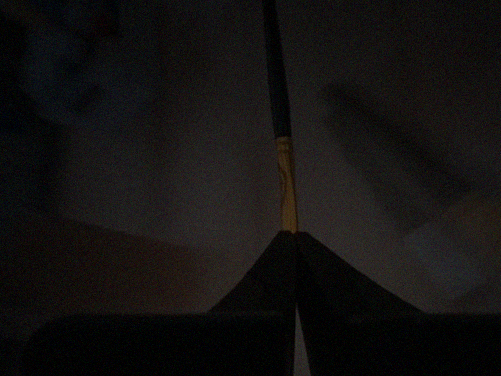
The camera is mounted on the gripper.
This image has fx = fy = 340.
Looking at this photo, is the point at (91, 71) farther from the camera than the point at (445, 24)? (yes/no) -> yes
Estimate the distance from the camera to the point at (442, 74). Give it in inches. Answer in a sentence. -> It's about 8.1 inches away.
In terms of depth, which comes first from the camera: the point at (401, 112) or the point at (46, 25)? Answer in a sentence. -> That would be the point at (401, 112).
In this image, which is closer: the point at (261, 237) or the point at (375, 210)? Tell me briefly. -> The point at (375, 210), by the look of it.
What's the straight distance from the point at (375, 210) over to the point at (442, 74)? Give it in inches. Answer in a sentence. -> I'd say 3.7 inches.
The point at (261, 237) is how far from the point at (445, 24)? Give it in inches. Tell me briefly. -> approx 7.6 inches
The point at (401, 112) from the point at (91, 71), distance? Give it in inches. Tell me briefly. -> roughly 11.9 inches
